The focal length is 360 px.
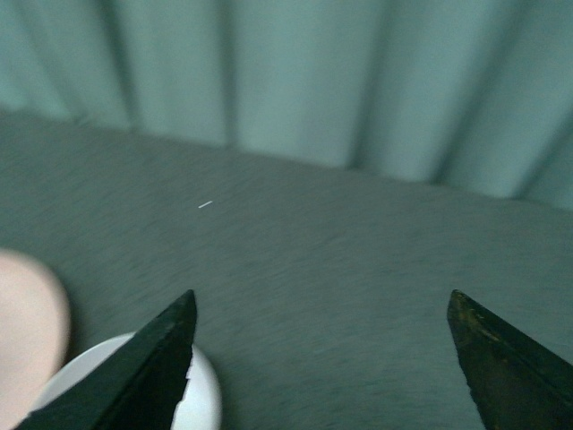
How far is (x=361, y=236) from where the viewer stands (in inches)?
16.66

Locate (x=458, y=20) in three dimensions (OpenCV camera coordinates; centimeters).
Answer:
(16.9, -19.7, 34.8)

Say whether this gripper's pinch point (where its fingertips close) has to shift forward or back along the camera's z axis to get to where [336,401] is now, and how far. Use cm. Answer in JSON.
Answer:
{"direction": "forward", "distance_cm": 19.0}

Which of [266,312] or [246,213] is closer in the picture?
[266,312]

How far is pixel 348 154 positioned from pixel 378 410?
0.322 metres

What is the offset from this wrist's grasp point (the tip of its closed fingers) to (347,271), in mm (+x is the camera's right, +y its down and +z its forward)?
(58, 34, 285)

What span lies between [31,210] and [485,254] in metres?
0.549

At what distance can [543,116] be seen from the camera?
40.6 cm

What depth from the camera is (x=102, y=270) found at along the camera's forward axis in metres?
0.375

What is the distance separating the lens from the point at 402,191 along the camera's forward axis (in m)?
0.487

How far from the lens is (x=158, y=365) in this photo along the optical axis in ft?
0.245

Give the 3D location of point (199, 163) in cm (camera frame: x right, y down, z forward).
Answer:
(-12.6, -8.0, 51.1)

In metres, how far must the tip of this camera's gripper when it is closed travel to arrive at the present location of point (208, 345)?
0.251

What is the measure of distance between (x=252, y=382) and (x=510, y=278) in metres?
0.296

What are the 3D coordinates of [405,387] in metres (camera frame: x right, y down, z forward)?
(0.100, 0.142, 0.300)

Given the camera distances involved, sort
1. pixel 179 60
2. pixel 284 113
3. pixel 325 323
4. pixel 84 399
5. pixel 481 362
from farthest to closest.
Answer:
pixel 284 113, pixel 179 60, pixel 325 323, pixel 481 362, pixel 84 399

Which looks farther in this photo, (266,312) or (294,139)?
(294,139)

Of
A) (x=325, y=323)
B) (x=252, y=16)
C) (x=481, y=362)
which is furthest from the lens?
(x=252, y=16)

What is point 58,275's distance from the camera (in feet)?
1.211

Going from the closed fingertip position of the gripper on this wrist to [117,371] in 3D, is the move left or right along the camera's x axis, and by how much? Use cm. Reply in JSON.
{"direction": "left", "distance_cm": 4.0}

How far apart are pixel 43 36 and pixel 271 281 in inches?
15.78

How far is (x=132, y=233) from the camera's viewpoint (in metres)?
0.415

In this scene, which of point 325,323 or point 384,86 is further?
point 384,86

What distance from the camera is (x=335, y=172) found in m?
0.509

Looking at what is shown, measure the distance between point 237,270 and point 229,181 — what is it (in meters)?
0.150

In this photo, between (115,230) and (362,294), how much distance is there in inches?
11.45

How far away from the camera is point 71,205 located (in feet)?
1.457
